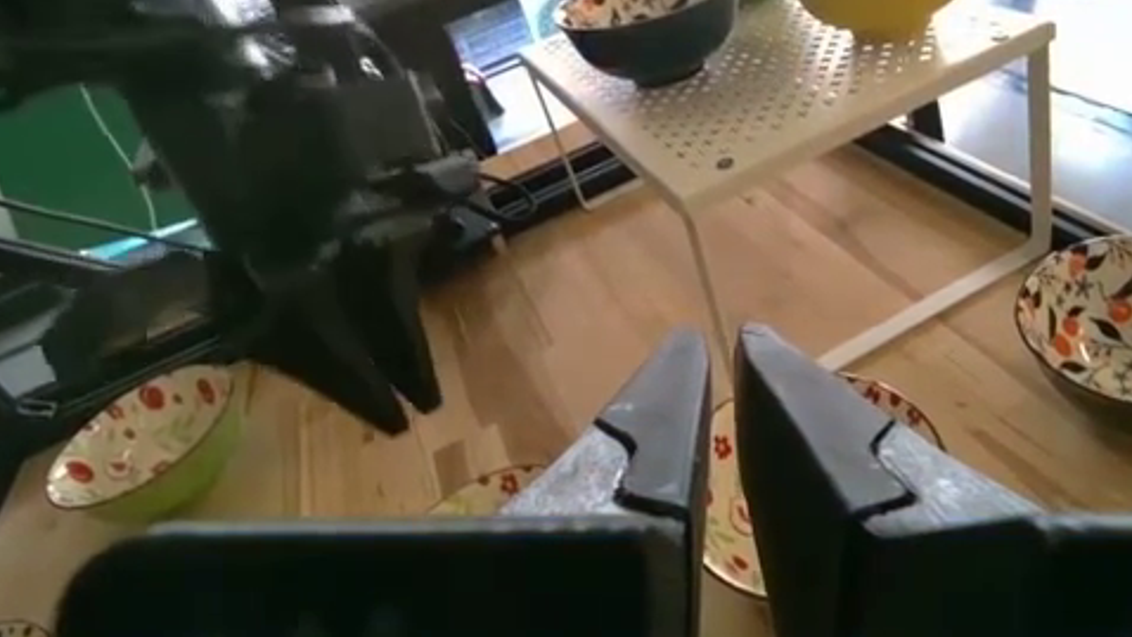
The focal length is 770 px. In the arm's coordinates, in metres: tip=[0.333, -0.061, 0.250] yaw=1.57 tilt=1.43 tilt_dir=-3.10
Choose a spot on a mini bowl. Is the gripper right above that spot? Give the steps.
Mini bowl: pixel (647, 22)
Where the gripper would land: below the image
Offset right in the image ≈ -0.026 m
Offset up in the image ≈ 0.343 m
Image right, in the arm's axes = (cos(yaw), sin(yaw)) = (cos(1.57), sin(1.57)) = (0.001, 1.000)
Image up, in the arm's axes = (-sin(yaw), cos(yaw)) = (-1.000, 0.001)
Move = offset right × image right + offset up × image up = -0.026 × (0.001, 1.000) + 0.343 × (-1.000, 0.001) = (-0.343, -0.026) m
Goal = tip + move = (0.333, -0.061) + (-0.343, -0.026) = (-0.010, -0.087) m
Distance to move = √((-0.343)² + (-0.026)²) = 0.344 m
Lined up (within 0.02 m)? 0.344 ≥ 0.02, so no
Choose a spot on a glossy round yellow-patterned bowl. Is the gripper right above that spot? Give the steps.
Glossy round yellow-patterned bowl: pixel (879, 1)
Where the gripper would land: below the image
Offset right in the image ≈ 0.097 m
Offset up in the image ≈ 0.329 m
Image right, in the arm's axes = (cos(yaw), sin(yaw)) = (cos(1.57), sin(1.57)) = (0.001, 1.000)
Image up, in the arm's axes = (-sin(yaw), cos(yaw)) = (-1.000, 0.001)
Move = offset right × image right + offset up × image up = 0.097 × (0.001, 1.000) + 0.329 × (-1.000, 0.001) = (-0.329, 0.097) m
Goal = tip + move = (0.333, -0.061) + (-0.329, 0.097) = (0.004, 0.036) m
Distance to move = √((-0.329)² + 0.097²) = 0.343 m
Lined up (within 0.02 m)? 0.343 ≥ 0.02, so no
